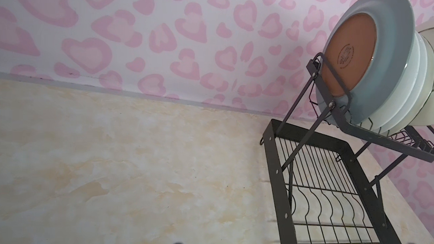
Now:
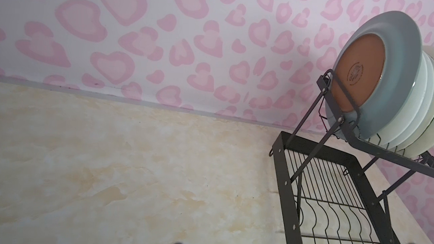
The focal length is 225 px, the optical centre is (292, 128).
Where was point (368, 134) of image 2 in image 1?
[359, 118]
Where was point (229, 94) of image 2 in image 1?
[216, 81]
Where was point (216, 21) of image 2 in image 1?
[198, 3]
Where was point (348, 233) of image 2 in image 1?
[341, 219]
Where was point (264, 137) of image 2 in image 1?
[254, 126]
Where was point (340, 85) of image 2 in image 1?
[331, 69]
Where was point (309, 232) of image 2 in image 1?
[302, 220]
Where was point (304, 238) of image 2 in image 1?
[297, 226]
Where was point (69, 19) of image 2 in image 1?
[34, 2]
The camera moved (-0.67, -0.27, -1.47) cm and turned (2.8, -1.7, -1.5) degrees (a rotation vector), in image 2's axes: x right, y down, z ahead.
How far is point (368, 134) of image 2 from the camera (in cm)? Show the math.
In image 1: (359, 118)
Lens distortion: small
With the camera's turn undone = (359, 118) rotated by (-2.8, 1.7, 1.5) degrees = (366, 131)
Disparity in y = 131 - 134 = -3 px, too small to triangulate
Depth by eye ≈ 35.8 cm
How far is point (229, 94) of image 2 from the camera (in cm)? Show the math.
In image 1: (216, 81)
Lens distortion: small
With the camera's turn undone = (216, 81) rotated by (-2.8, 1.7, 1.5) degrees = (225, 91)
Disparity in x = 225 - 229 = -4 px, too small to triangulate
Depth by eye ≈ 62.6 cm
